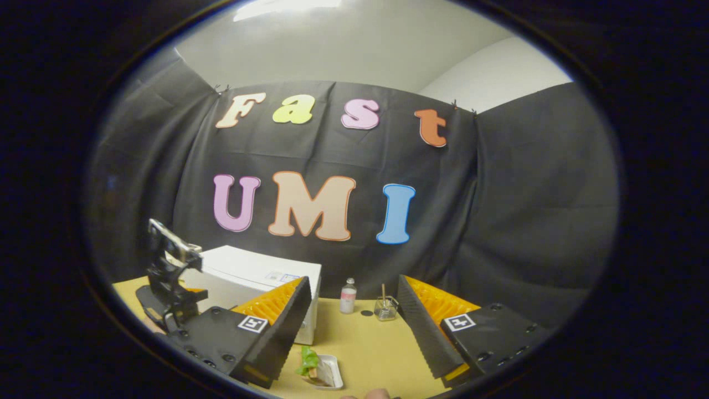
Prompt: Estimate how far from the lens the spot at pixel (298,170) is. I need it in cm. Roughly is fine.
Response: It's about 77 cm away.

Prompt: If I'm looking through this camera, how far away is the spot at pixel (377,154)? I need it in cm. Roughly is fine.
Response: 82 cm from the camera.

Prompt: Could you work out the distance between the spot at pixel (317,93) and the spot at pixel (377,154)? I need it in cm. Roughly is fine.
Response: I get 53 cm.

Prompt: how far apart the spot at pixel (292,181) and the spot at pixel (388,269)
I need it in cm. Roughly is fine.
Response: ~66 cm

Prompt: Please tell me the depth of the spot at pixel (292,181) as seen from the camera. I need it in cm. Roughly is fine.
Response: Roughly 77 cm.

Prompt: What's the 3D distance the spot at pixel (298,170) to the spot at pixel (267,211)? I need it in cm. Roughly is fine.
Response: ~26 cm

